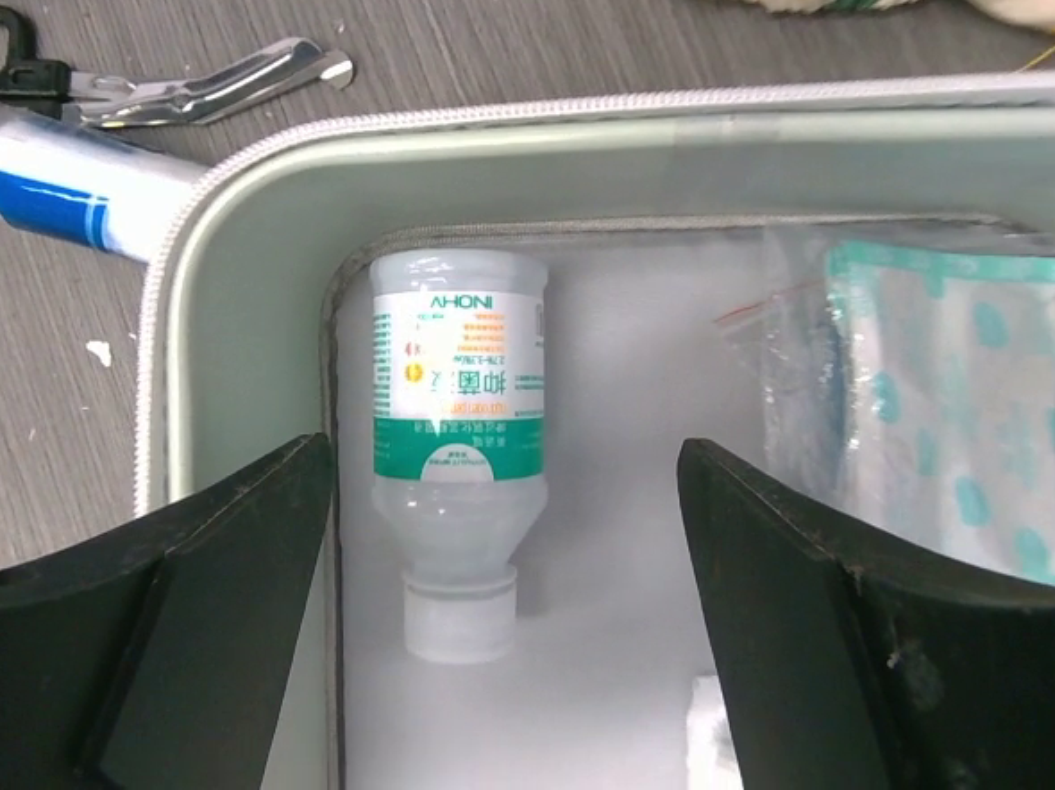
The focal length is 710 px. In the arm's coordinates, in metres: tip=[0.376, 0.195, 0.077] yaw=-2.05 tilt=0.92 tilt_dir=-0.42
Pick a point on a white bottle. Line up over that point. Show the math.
White bottle: at (460, 326)
Going straight down, the gripper lands at: (508, 448)
Error right in the picture: about -0.010 m
Error up in the picture: about 0.028 m
Picture right, in the arm's axes = (cos(yaw), sin(yaw)) = (cos(-2.05), sin(-2.05)) = (-0.461, -0.887)
Picture up, in the arm's axes = (-sin(yaw), cos(yaw)) = (0.887, -0.461)
Move = error right * picture right + error up * picture up = -0.010 * (-0.461, -0.887) + 0.028 * (0.887, -0.461) = (0.029, -0.004) m
Goal = tip + move = (0.376, 0.195) + (0.029, -0.004) = (0.405, 0.191) m
Length of the move = sqrt(0.029^2 + (-0.004)^2) = 0.029 m
Lined up before the move (within 0.02 m)? 0.029 >= 0.02, so no
